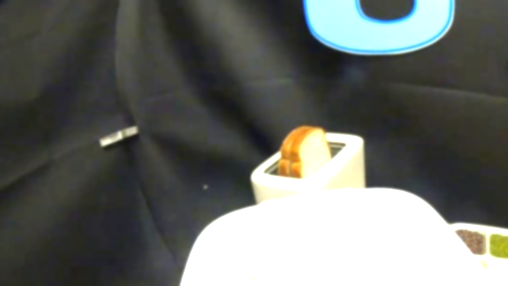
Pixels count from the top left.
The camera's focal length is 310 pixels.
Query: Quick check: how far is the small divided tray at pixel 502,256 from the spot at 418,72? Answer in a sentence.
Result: Between the small divided tray at pixel 502,256 and the spot at 418,72, the distance is 38.0 cm.
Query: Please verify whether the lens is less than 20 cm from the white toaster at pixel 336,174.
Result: Nope.
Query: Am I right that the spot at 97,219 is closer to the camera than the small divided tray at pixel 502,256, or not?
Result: Nope.
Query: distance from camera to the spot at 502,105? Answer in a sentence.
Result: The camera is separated from the spot at 502,105 by 38.4 cm.
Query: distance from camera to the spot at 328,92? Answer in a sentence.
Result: Relative to the camera, the spot at 328,92 sits at a depth of 55.5 cm.
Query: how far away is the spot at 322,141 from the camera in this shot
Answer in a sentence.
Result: The image puts the spot at 322,141 at a depth of 43.9 cm.
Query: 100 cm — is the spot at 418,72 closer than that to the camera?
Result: Yep.
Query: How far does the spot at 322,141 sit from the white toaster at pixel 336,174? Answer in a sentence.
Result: The direct distance between the white toaster at pixel 336,174 and the spot at 322,141 works out to 6.1 cm.
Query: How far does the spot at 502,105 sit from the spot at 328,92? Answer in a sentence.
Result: The spot at 328,92 and the spot at 502,105 sit about 31.3 cm from each other.
